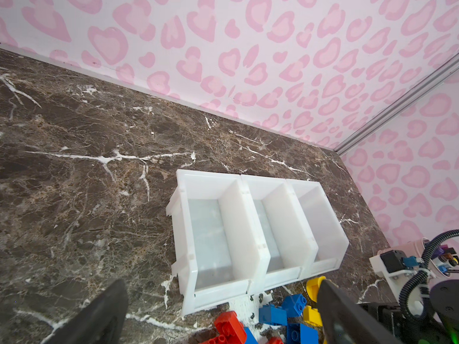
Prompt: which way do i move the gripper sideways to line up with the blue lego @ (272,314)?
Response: Right

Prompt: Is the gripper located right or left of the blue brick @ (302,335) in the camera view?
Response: Left

